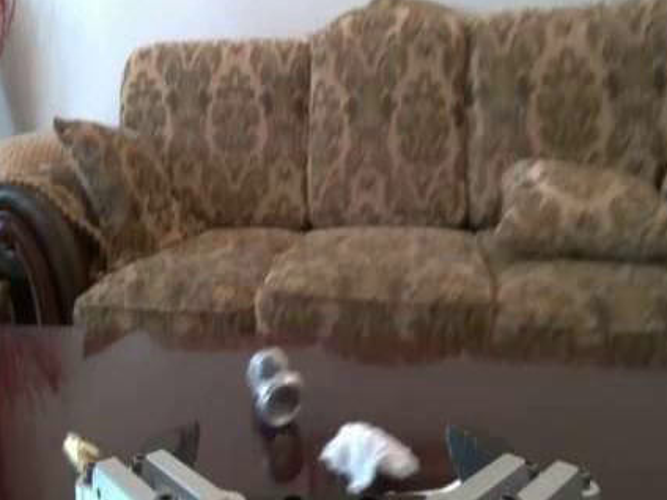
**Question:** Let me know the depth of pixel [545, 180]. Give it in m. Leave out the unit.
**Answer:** 1.427

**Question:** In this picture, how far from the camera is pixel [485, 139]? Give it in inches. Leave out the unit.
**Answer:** 67.5

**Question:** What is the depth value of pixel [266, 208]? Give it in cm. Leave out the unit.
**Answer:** 183.4

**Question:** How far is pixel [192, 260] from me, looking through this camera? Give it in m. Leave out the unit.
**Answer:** 1.456

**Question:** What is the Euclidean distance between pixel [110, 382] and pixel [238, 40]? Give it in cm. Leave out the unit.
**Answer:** 143.0

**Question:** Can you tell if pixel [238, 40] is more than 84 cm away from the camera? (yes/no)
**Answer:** Yes.

